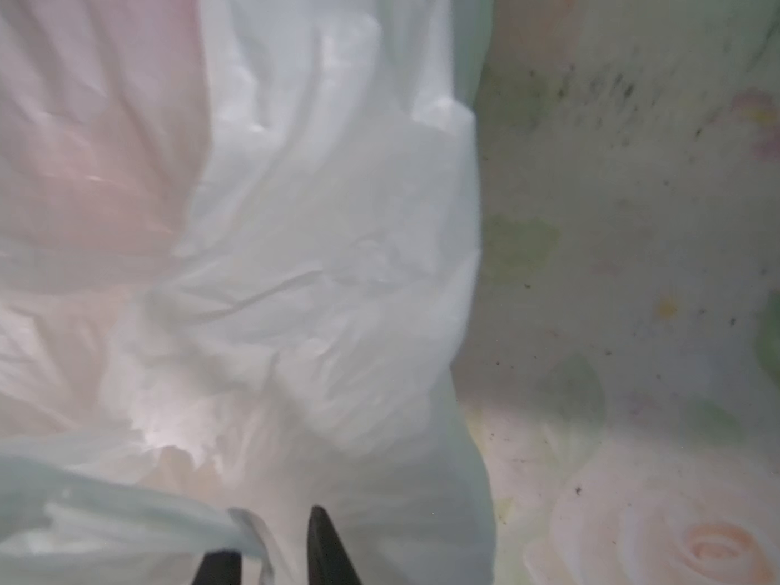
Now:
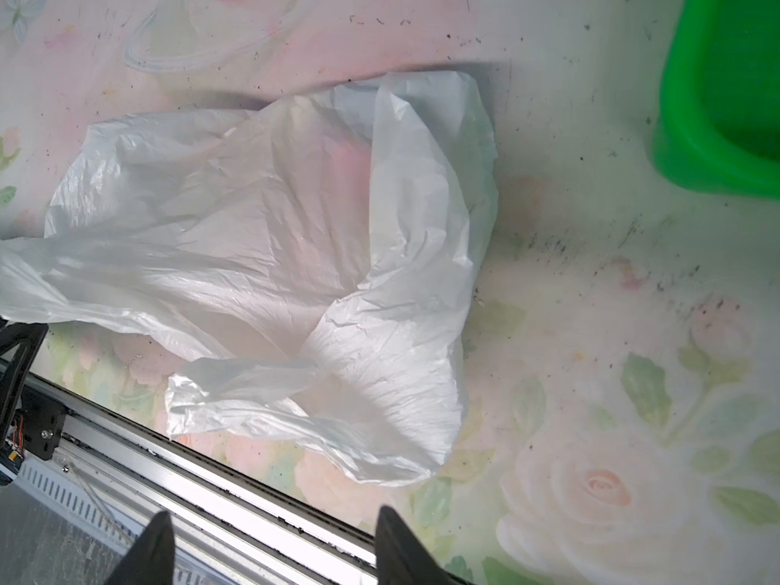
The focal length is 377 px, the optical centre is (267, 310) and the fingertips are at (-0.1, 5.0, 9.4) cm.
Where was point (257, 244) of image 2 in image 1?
out of view
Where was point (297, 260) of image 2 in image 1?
[36, 170]
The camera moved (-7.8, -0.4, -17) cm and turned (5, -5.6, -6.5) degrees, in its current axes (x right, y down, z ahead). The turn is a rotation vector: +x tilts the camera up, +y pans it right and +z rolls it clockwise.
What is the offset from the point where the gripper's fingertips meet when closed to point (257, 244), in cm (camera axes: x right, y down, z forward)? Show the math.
Match in image 1: out of view, so can't triangulate
Estimated depth: about 27.9 cm
Right of the camera: about -0.7 cm
Down from the camera: about -4.6 cm
From the fingertips = (right, down, depth) - fingertips = (-0.7, -4.6, 27.9) - (-0.1, 5.0, 9.4) = (-0.6, -9.6, 18.5) cm
Between the fingers? no
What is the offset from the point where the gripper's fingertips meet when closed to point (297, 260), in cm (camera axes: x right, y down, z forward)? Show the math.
Match in image 1: (36, 170)
Lens distortion: small
Corrected for the turn = (36, 170) rotated by (-5, 5.6, 6.5) degrees = (104, 191)
Parallax in x = 104 - 297 = -193 px
Pixels from centre = 104 - 267 = -163 px
Depth = (focal length * move right - pixels from centre * move ahead) / parallax = (377 * (-7.8) - (-163) * (-17)) / (-193) = (-2940.6 - 2771) / (-193) = -5711.6 / (-193) = 29.6 cm
Right of the camera: about 2.3 cm
Down from the camera: about -3.7 cm
From the fingertips = (right, down, depth) - fingertips = (2.3, -3.7, 29.6) - (-0.1, 5.0, 9.4) = (2.4, -8.7, 20.2) cm
Between the fingers? no
